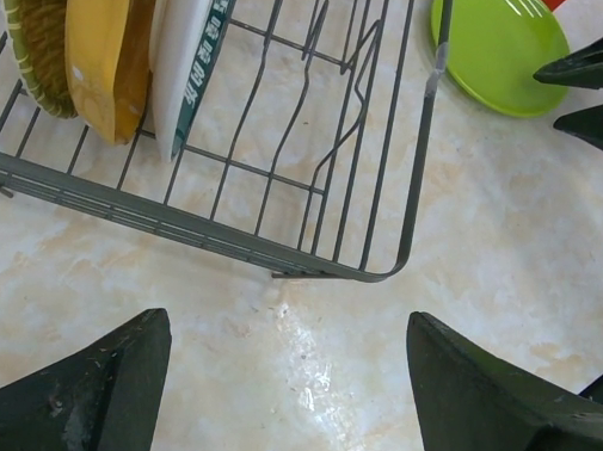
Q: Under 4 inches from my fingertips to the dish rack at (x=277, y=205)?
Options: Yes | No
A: No
